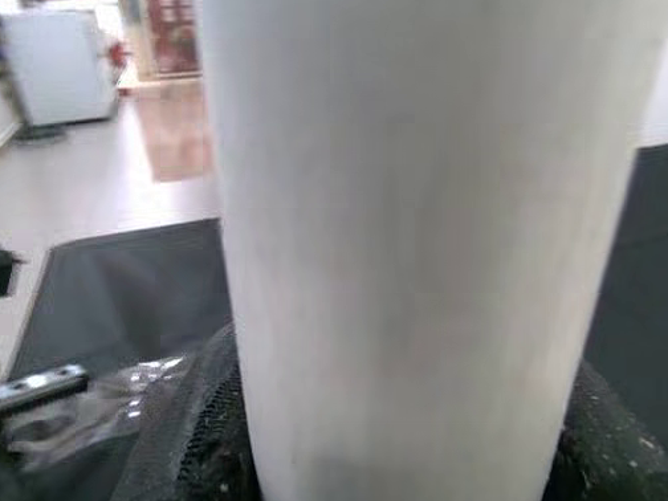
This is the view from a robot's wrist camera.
| lens-to-spot at column 200, row 386 distance (cm) | 6.8 |
| the spot at column 415, row 456 distance from lens (cm) | 5.2 |
| camera range to the spot at column 538, row 439 (cm) | 5.5 |
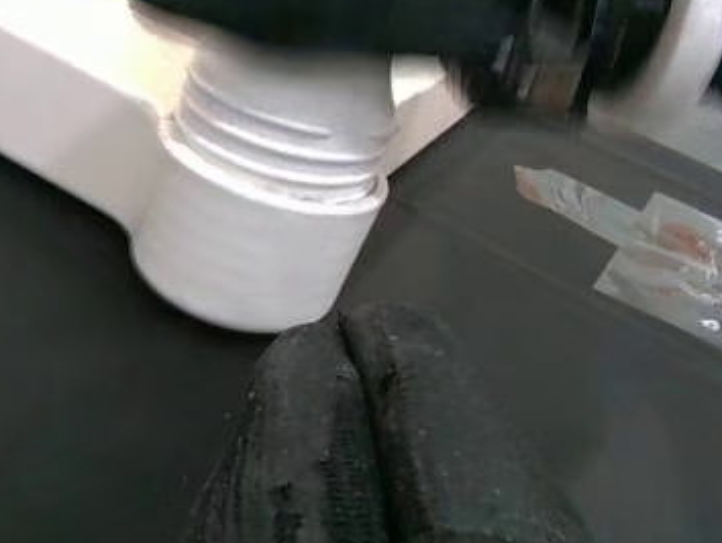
| lens-to-spot at column 221, row 84 distance (cm) | 17.4 |
| the spot at column 247, row 127 distance from lens (cm) | 17.6 |
| camera range to the spot at column 188, row 135 (cm) | 18.6 |
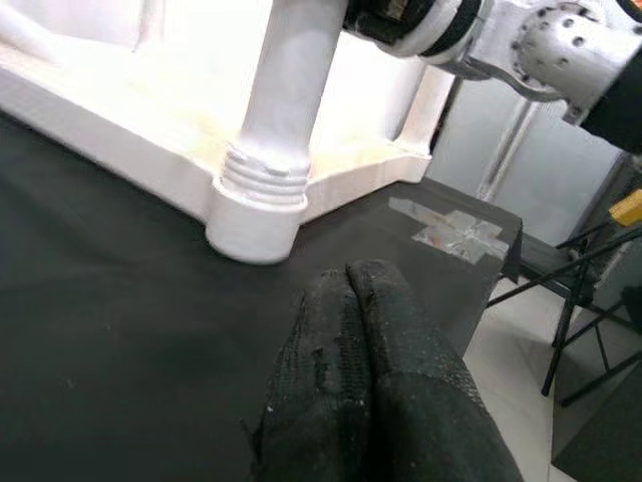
| lens-to-spot at column 280, row 119 distance (cm) | 23.1 |
| the spot at column 272, row 55 distance from lens (cm) | 21.7 |
| camera range to the spot at column 95, row 142 (cm) | 30.2 |
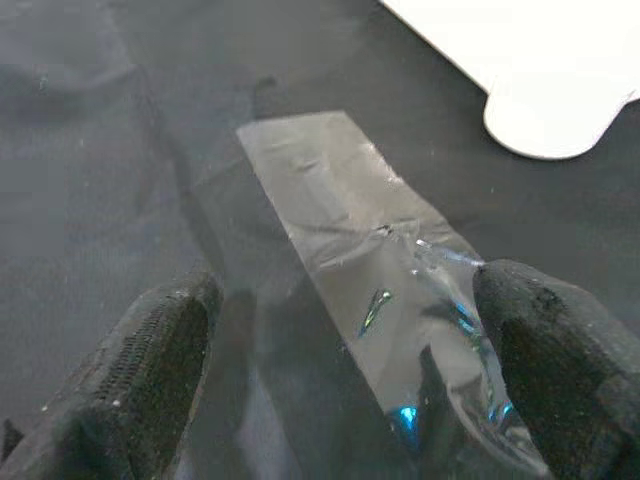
| lens-to-spot at column 346, row 65 distance (cm) | 23.1 |
| the spot at column 609, row 363 distance from lens (cm) | 5.9 |
| camera range to the spot at column 432, row 148 (cm) | 18.8 |
